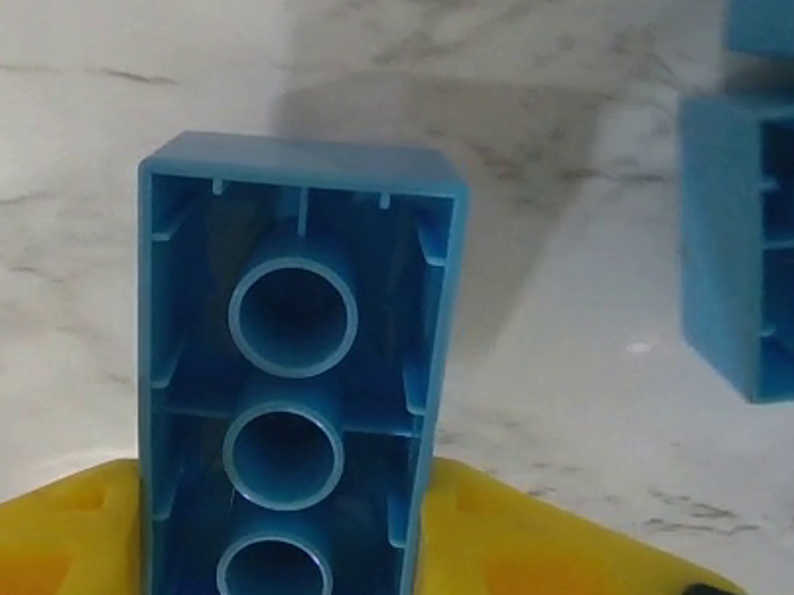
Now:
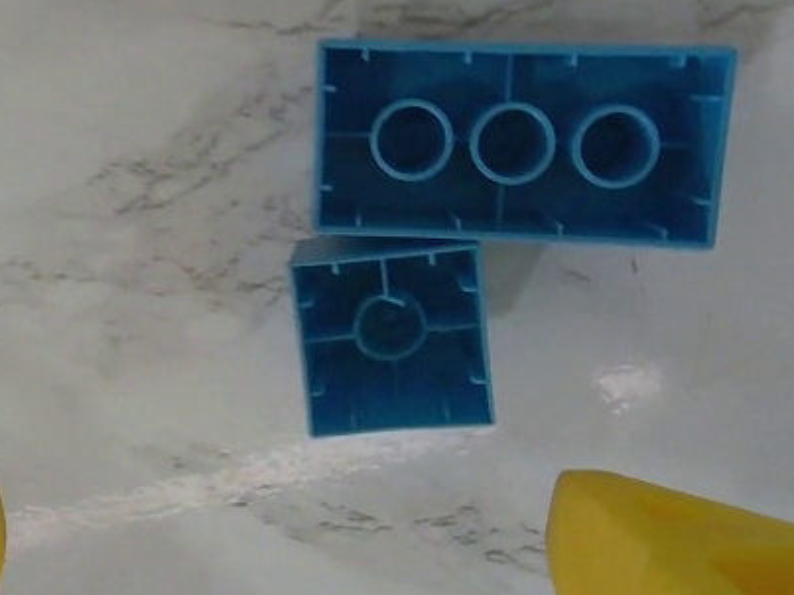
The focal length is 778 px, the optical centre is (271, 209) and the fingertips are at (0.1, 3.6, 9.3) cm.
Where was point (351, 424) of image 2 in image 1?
out of view
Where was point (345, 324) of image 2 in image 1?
[793, 223]
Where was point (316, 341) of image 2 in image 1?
[764, 247]
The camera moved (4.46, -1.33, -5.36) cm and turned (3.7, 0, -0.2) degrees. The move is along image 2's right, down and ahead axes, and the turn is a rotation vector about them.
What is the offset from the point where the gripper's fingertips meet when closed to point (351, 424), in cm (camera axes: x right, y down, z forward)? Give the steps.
In image 1: out of view, so can't triangulate
Depth ~ 13.4 cm
Right of the camera = (x - centre x) * depth / focal length = (351 - 271) * 13.4 / 778 = 1.4 cm
Down from the camera = (y - centre y) * depth / focal length = (424 - 209) * 13.4 / 778 = 3.7 cm
Offset = (right, down, depth) - fingertips = (1.4, 3.7, 13.4) - (0.1, 3.6, 9.3) = (1.3, 0.1, 4.1) cm
Between the fingers? no
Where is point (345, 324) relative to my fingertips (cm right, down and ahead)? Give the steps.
In image 1: (793, 223)
Lens distortion: small
Corrected for the turn = (793, 223) rotated by (-3.7, 0, 0.2) degrees = (795, 275)
Parallax in x = 795 - 345 = 450 px
Pixels from centre = 795 - 271 = 524 px
Depth = (focal length * move right - pixels from centre * move ahead) / parallax = (778 * 4.46 - 524 * (-5.36)) / 450 = (3469.88 - (-2808.64)) / 450 = 6278.52 / 450 = 14.0 cm
Right of the camera = (x - centre x) * depth / focal length = (345 - 271) * 14.0 / 778 = 1.3 cm
Down from the camera = (y - centre y) * depth / focal length = (324 - 209) * 14.0 / 778 = 2.1 cm
Offset = (right, down, depth) - fingertips = (1.3, 2.1, 14.0) - (0.1, 3.6, 9.3) = (1.2, -1.5, 4.7) cm
Between the fingers? no
